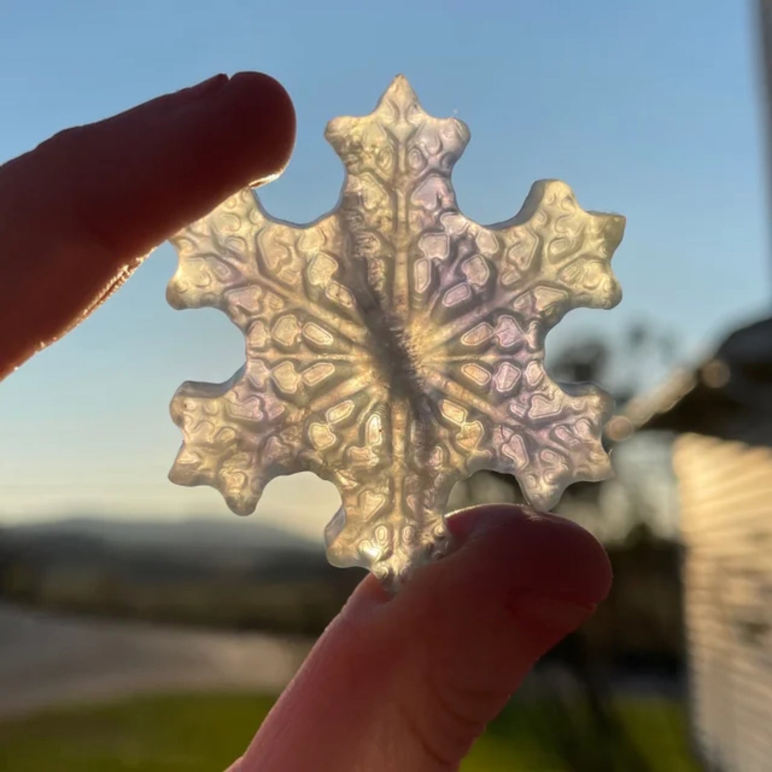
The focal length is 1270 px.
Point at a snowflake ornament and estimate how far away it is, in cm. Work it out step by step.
Position in the image: (395, 343)
Edges: (175, 482), (615, 215)
Size in the image = sqrt((615 - 175)^2 + (482 - 215)^2) = 515 px
Actual size ≈ 5.7 cm
Depth = focal length * actual size / size in the image = 1270 * 5.7 / 515 = 14.1 cm
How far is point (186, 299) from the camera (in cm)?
14.0
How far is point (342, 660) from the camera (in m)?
0.142
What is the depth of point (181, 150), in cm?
13.1
